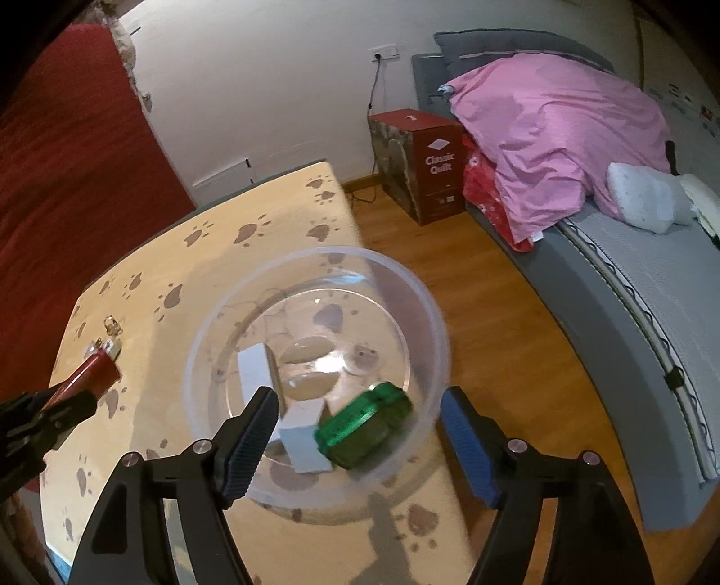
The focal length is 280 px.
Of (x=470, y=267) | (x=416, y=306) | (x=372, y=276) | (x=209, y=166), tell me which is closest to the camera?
(x=416, y=306)

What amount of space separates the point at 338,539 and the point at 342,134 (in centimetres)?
176.4

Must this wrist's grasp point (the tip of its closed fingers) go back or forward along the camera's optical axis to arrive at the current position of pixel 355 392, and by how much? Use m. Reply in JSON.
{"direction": "forward", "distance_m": 0.084}

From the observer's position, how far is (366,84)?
3.853 ft

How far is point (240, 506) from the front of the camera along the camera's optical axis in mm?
172

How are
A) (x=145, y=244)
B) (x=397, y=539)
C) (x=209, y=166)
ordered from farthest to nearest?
(x=209, y=166), (x=145, y=244), (x=397, y=539)

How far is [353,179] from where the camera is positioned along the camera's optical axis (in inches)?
64.81

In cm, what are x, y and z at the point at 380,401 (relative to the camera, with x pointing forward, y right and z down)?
(16.5, 1.2, 5.1)

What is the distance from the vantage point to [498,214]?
1047 millimetres

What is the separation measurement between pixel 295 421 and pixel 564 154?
1.013m

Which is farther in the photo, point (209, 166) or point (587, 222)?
point (209, 166)

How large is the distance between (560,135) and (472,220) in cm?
76.3

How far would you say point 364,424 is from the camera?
0.516ft

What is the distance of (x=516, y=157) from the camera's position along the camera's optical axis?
782 millimetres

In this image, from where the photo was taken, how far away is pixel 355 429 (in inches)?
6.14

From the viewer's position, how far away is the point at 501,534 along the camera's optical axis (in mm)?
42

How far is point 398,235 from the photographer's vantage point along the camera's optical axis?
1373 millimetres

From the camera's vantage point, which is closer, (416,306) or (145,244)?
(416,306)

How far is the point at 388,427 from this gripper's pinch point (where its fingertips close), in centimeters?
5.8

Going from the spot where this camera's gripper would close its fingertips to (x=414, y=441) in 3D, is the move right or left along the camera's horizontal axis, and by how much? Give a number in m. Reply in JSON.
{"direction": "right", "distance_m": 0.031}

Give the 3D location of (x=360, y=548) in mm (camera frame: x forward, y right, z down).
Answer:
(144, -1, 161)

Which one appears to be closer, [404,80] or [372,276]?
[372,276]

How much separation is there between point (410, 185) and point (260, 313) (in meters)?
1.225

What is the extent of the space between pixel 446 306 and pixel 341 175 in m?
1.112

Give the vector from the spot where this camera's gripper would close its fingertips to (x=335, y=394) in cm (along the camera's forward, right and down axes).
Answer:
(8.6, -2.2, 2.5)

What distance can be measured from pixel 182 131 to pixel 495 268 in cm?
185.6

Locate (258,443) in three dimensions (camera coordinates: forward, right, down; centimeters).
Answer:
(8.6, -3.6, 4.4)
